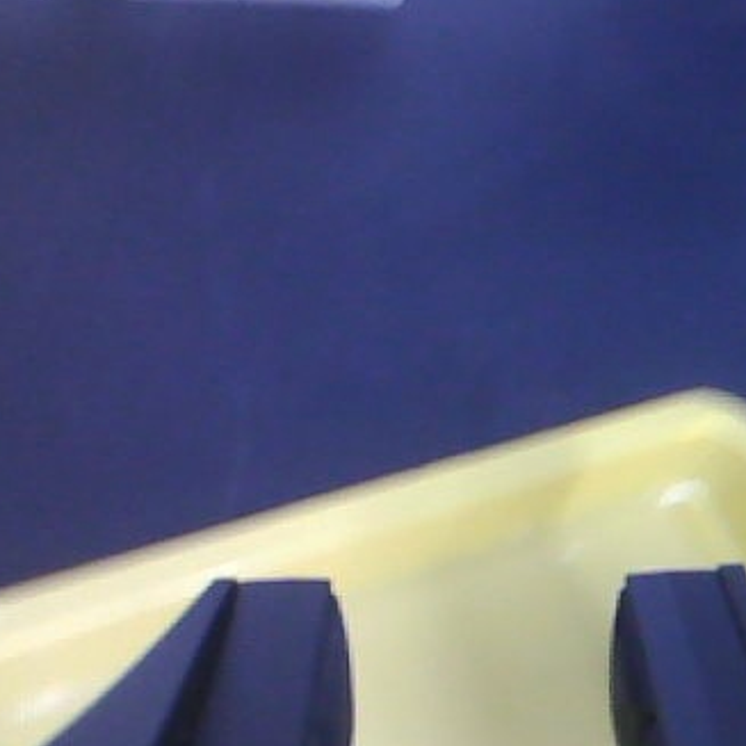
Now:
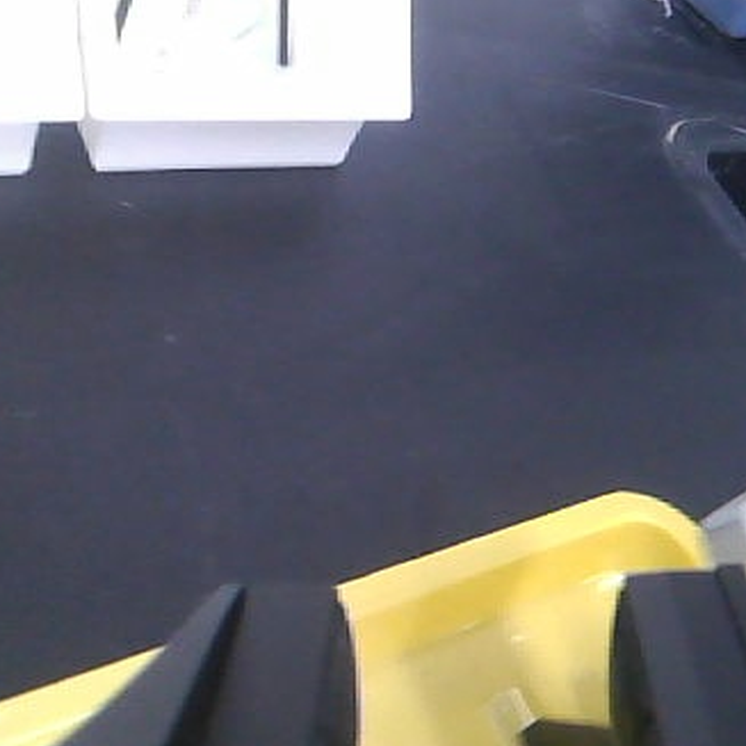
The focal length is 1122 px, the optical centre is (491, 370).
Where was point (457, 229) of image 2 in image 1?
[526, 87]
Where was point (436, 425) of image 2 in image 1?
[493, 309]
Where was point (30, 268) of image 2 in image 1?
[50, 99]
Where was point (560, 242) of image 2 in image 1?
[638, 110]
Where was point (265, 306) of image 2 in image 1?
[311, 162]
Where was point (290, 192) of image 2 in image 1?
[344, 31]
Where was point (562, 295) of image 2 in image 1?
[637, 170]
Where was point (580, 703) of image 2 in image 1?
hidden
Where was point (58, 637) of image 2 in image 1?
[70, 524]
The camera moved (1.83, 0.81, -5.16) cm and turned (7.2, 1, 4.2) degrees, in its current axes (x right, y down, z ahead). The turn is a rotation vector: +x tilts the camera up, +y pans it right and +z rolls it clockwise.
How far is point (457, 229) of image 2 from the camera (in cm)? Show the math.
Match in image 1: (526, 87)
Lens distortion: small
Corrected for the turn = (526, 87) rotated by (-7.2, -1, -4.2) degrees = (491, 232)
Parallax in x = 491 - 457 = 34 px
Pixels from centre = 491 - 491 = 0 px
Depth = (focal length * move right - pixels from centre * move ahead) / parallax = (1122 * 1.83 - 0 * (-5.16)) / 34 = (2053.26 - 0) / 34 = 2053.26 / 34 = 60.4 cm
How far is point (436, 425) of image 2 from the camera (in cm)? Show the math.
Match in image 1: (493, 309)
Lens distortion: small
Corrected for the turn = (493, 309) rotated by (-7.2, -1, -4.2) degrees = (474, 451)
Parallax in x = 474 - 436 = 38 px
Pixels from centre = 474 - 491 = -17 px
Depth = (focal length * move right - pixels from centre * move ahead) / parallax = (1122 * 1.83 - (-17) * (-5.16)) / 38 = (2053.26 - 87.72) / 38 = 1965.54 / 38 = 51.7 cm
